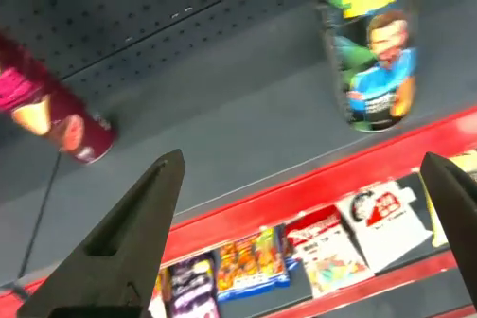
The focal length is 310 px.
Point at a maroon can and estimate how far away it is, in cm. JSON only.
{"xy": [22, 91], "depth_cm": 33.2}
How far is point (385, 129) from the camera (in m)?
0.280
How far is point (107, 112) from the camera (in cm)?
47.7
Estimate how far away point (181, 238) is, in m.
0.310
